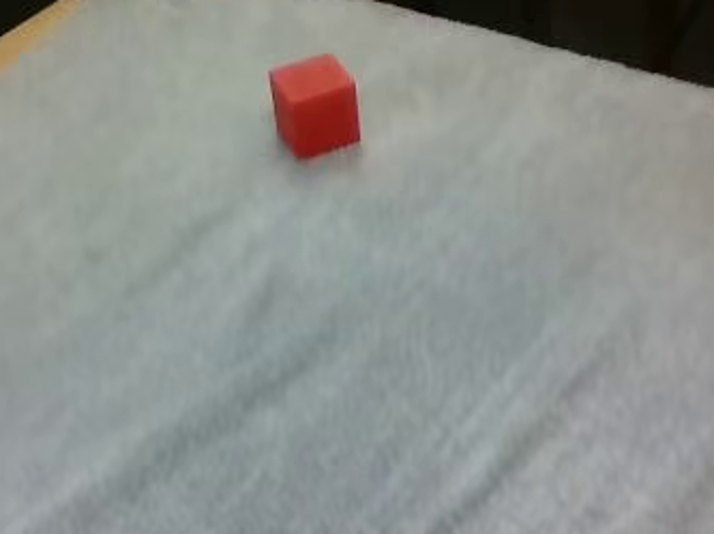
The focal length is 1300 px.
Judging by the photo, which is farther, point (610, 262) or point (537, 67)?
point (537, 67)

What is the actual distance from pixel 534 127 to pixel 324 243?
15.5 cm

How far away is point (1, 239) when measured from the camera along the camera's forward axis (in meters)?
0.717

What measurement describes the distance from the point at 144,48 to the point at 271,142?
0.518 feet

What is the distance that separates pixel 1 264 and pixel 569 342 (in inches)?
11.99

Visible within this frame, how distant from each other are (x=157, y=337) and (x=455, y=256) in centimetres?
15.8

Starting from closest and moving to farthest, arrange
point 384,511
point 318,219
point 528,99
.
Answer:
1. point 384,511
2. point 318,219
3. point 528,99

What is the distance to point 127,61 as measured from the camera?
86.8cm

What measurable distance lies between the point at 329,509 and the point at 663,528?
0.135 meters

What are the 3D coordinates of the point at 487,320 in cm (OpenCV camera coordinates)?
(6.3, 2.6, 63.0)

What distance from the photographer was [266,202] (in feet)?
2.378

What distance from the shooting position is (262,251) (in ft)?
2.258

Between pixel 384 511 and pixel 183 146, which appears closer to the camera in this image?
pixel 384 511

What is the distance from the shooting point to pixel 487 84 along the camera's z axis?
2.637 feet

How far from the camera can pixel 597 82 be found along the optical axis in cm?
79.1

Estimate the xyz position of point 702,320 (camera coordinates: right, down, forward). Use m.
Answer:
(0.161, 0.025, 0.616)

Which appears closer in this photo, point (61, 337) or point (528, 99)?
point (61, 337)

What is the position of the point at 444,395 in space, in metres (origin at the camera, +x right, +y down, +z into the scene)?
(0.040, 0.058, 0.591)

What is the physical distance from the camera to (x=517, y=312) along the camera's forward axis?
63.4cm

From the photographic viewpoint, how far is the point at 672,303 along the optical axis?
62.8cm

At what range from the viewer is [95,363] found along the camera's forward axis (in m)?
0.628

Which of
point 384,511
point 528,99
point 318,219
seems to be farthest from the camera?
point 528,99

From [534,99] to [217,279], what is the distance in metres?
0.236
